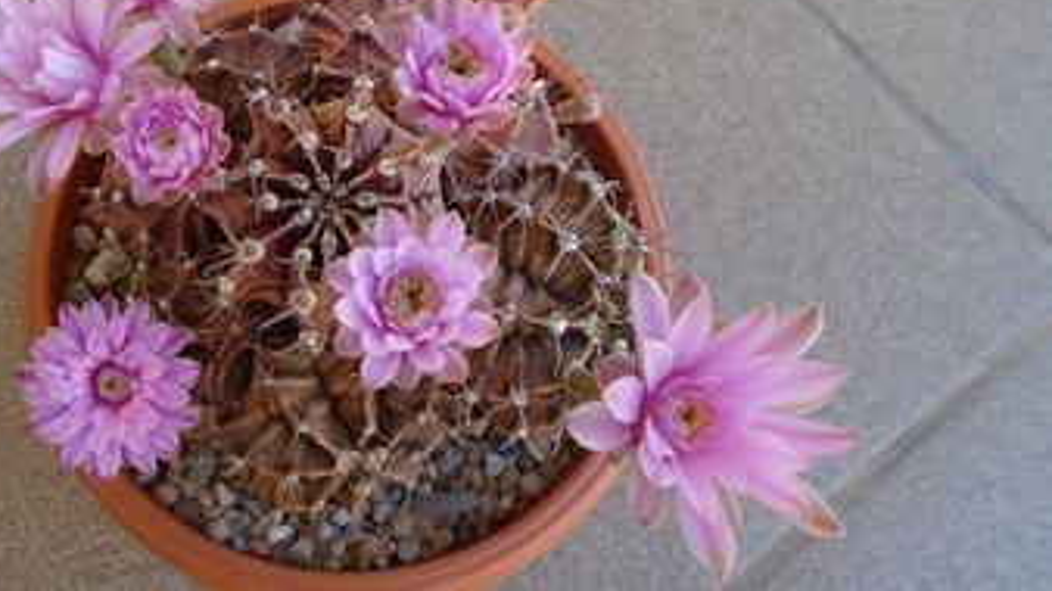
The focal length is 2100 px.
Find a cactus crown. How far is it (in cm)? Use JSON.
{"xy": [325, 206], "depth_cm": 45.9}
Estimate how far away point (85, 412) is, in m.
0.449
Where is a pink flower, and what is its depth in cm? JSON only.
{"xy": [717, 415], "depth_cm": 40.2}
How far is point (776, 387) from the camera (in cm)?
40.4
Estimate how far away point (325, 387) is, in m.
0.471
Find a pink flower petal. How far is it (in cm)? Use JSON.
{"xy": [708, 539], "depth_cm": 40.2}
